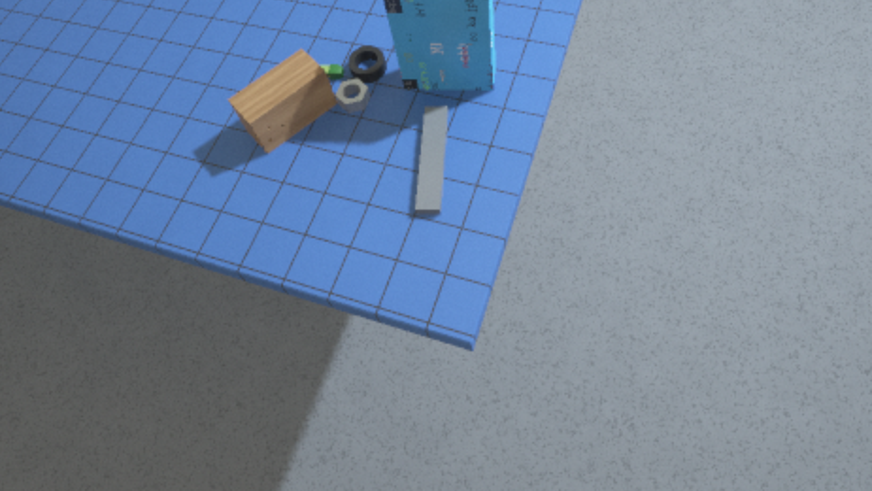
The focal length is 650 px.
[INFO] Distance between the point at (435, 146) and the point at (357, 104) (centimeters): 13 centimeters
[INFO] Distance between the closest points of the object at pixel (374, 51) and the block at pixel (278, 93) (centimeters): 4 centimeters
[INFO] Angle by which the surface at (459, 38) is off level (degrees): 90°
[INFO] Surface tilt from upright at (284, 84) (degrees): 89°
